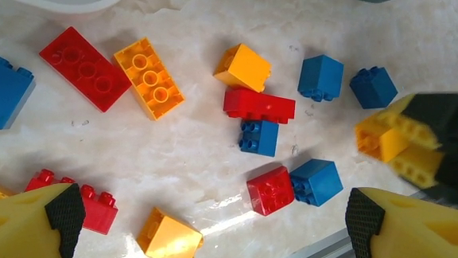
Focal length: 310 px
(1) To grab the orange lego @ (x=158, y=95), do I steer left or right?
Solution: left
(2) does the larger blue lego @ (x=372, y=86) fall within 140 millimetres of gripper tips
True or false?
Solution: false
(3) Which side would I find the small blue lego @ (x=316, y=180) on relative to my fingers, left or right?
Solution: right
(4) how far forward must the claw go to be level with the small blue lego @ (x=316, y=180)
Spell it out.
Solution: one hundred sixty-nine millimetres
